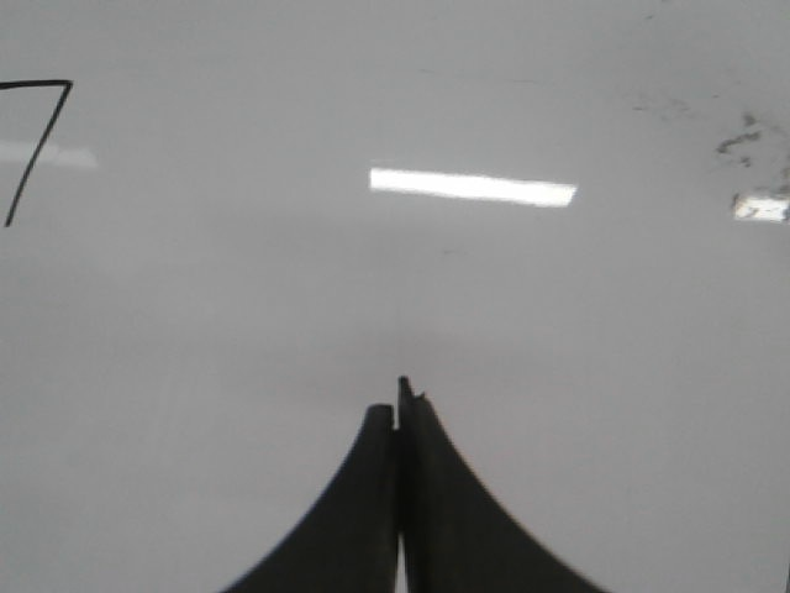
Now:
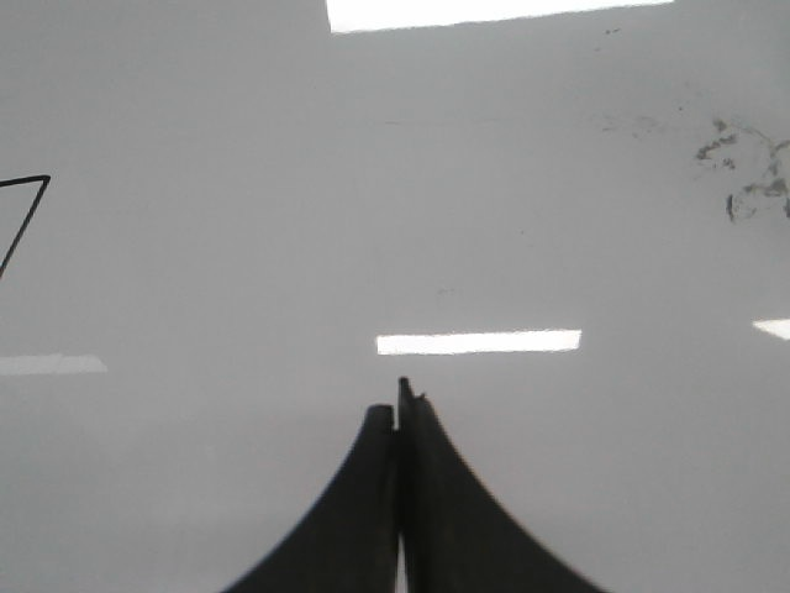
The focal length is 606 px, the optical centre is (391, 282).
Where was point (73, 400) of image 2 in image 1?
[102, 304]
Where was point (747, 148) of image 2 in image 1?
[768, 147]
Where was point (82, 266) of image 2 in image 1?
[107, 178]
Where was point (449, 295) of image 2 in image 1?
[457, 253]
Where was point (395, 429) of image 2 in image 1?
on the gripper
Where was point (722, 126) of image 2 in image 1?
[751, 121]
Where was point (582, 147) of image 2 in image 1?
[608, 124]
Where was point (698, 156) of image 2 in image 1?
[718, 149]
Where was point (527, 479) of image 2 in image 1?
[500, 418]
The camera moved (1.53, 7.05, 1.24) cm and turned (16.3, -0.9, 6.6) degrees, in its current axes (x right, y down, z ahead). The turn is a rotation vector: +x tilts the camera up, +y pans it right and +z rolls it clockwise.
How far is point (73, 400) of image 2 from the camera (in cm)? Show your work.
Match in image 1: (102, 304)
Lens distortion: small
With the camera's turn undone = (102, 304) rotated by (-16.3, 0.9, -6.6) degrees = (111, 518)
Parallax in y = 518 - 400 = 118 px
Pixels from centre = 518 - 282 = 236 px
Depth = (focal length × move down - pixels from centre × move ahead) / parallax = (606 × 7.05 - 236 × 1.24) / 118 = (4272.3 - 292.64) / 118 = 3979.66 / 118 = 33.7 cm
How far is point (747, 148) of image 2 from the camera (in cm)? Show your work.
Match in image 1: (768, 147)
Lens distortion: small
With the camera's turn undone = (768, 147) rotated by (-16.3, 0.9, -6.6) degrees = (761, 279)
Parallax in y = 279 - 148 = 131 px
Pixels from centre = 279 - 282 = -3 px
Depth = (focal length × move down - pixels from centre × move ahead) / parallax = (606 × 7.05 - (-3) × 1.24) / 131 = (4272.3 - (-3.72)) / 131 = 4276.02 / 131 = 32.6 cm
